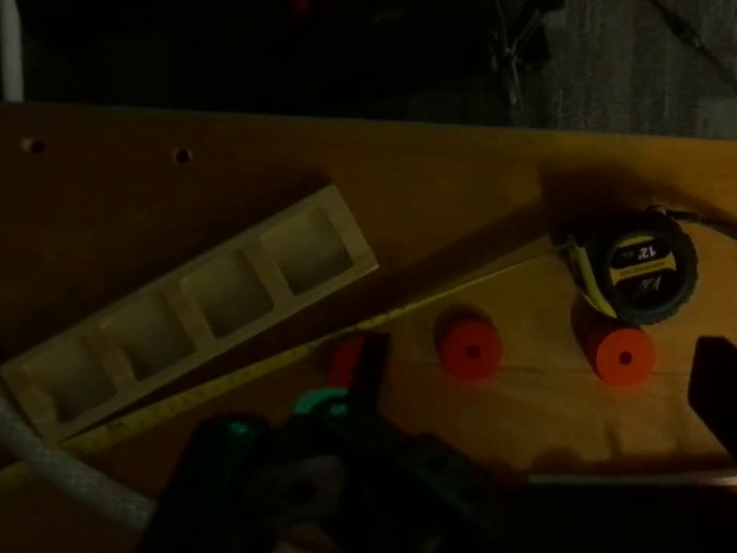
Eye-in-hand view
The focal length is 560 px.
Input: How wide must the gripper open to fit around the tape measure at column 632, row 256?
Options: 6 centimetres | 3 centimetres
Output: 6 centimetres
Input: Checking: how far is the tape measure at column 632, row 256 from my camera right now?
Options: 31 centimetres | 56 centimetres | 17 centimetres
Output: 31 centimetres
